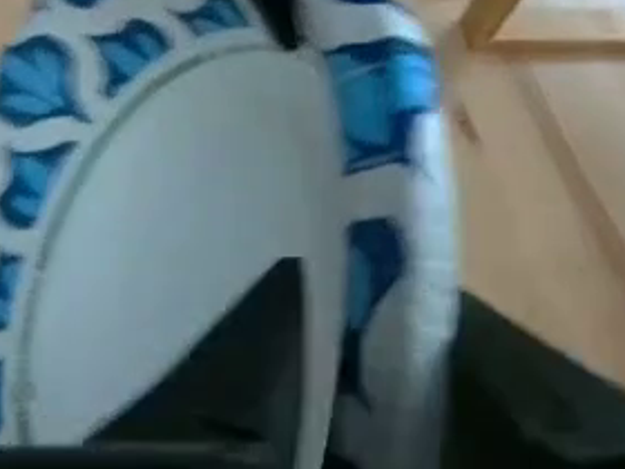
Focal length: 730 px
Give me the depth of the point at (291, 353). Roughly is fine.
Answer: 8cm
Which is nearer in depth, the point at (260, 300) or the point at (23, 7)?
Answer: the point at (260, 300)
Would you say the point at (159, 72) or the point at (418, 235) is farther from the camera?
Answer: the point at (159, 72)
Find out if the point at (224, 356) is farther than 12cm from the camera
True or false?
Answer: false
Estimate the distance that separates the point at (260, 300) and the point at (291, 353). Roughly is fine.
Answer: 1cm
